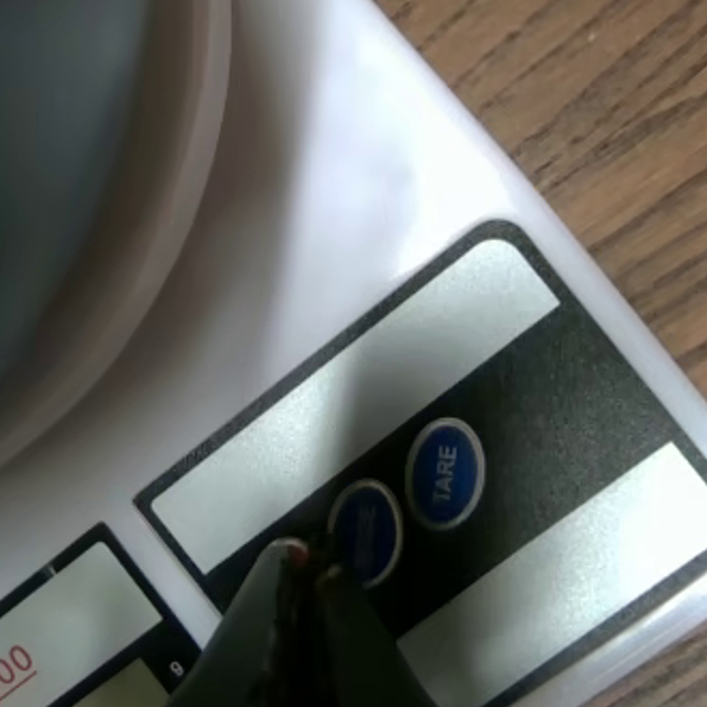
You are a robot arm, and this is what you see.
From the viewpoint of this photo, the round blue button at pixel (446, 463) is 0.098 m away.
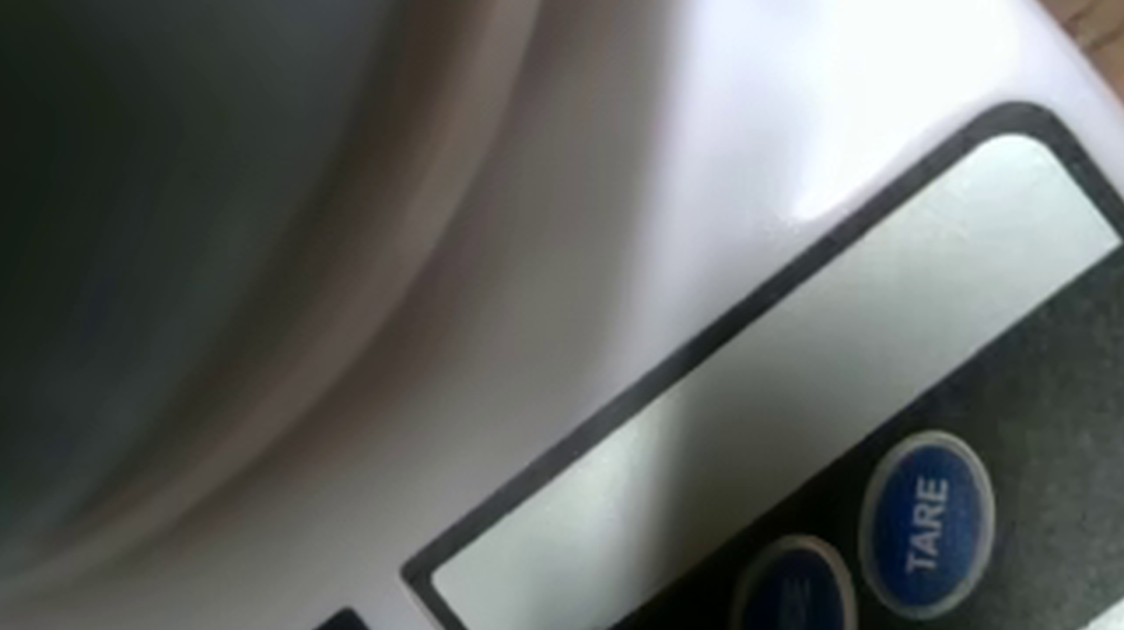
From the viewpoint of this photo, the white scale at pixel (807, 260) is 0.097 m away.
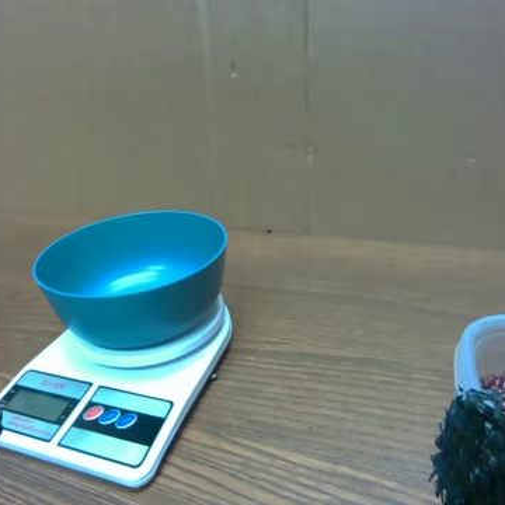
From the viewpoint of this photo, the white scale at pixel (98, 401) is 0.346 m away.
